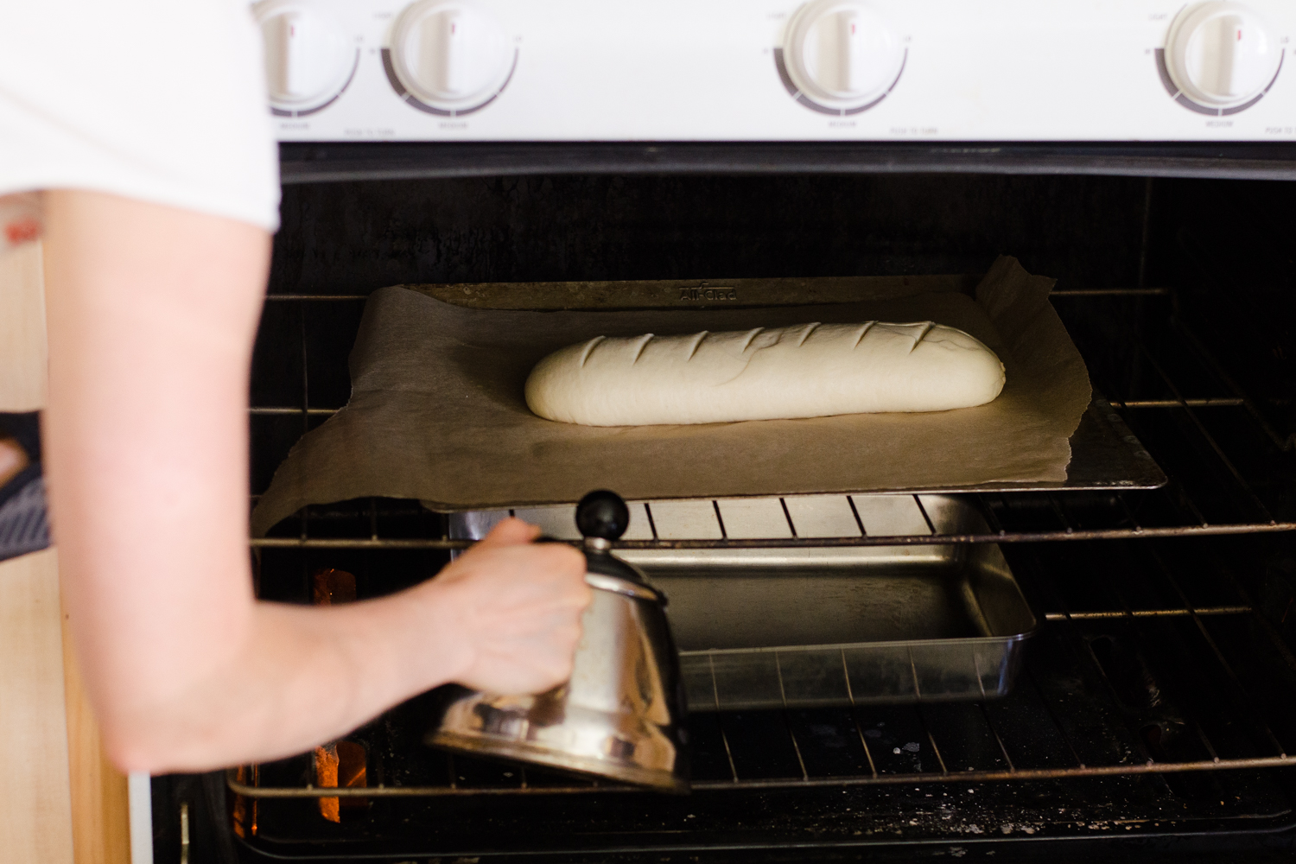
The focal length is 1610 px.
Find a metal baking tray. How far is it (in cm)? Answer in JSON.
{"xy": [840, 619], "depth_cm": 93.5}
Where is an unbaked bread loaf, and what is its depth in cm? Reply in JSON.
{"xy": [764, 376], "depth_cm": 94.7}
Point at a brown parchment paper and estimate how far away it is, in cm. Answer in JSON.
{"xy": [530, 459], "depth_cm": 91.9}
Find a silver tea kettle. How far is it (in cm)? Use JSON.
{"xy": [600, 682], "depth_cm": 70.2}
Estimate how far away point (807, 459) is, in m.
0.916
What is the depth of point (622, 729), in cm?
69.7
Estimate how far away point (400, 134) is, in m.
0.694
